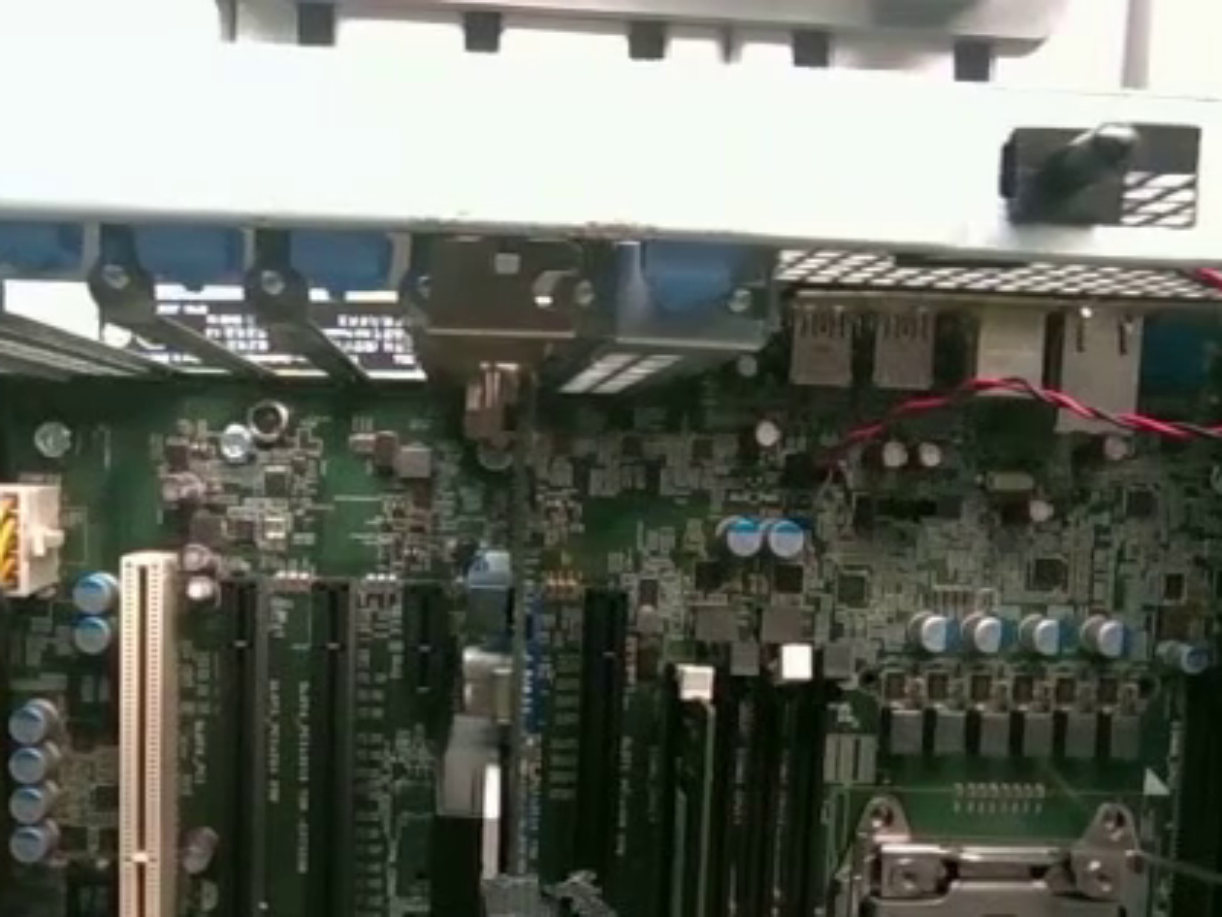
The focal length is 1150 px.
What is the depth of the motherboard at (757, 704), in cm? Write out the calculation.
Physical size ≈ 27.5 cm
Edge pixels: (14, 692), (1192, 712)
Size in pixels = √((1192 - 14)² + (712 - 692)²) = 1178 px
Depth = focal length · physical size / size in pixels = 1150 · 27.5 / 1178 = 26.8 cm
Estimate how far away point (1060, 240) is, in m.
0.112
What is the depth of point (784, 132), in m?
0.109
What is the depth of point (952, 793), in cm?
26.8
